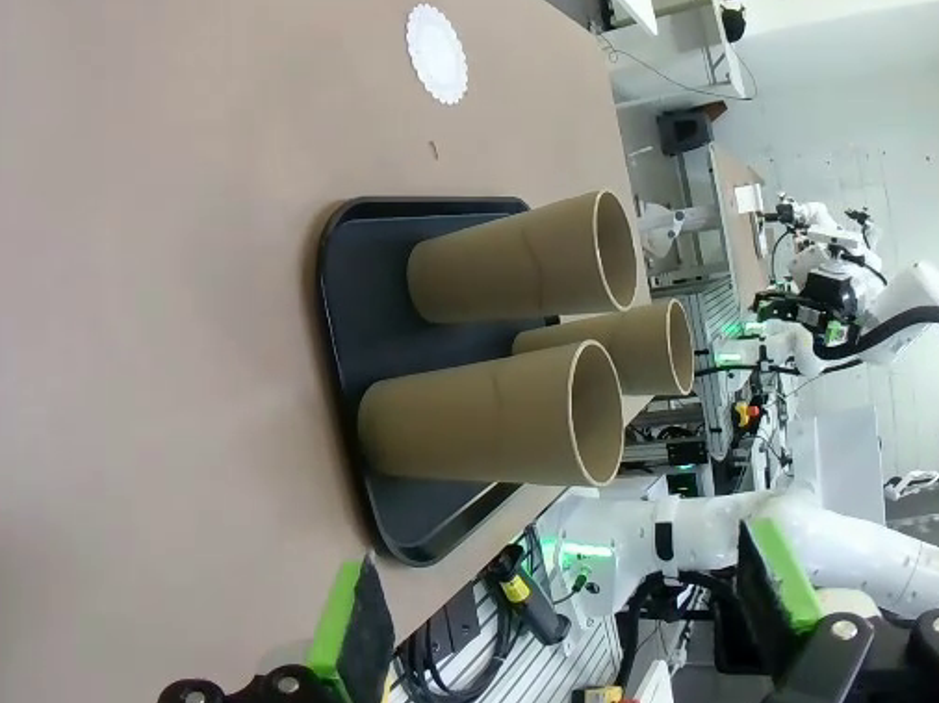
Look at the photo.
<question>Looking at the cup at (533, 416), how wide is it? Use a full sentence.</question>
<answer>Width-wise, the cup at (533, 416) comes in at 7.0 centimetres.</answer>
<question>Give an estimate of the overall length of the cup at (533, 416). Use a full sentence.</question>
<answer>The real-world length of the cup at (533, 416) comes to approximately 16.9 centimetres.</answer>
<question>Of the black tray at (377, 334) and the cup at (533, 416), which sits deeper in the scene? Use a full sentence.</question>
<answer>Of the pair the black tray at (377, 334) and the cup at (533, 416), the one farther out is the black tray.</answer>
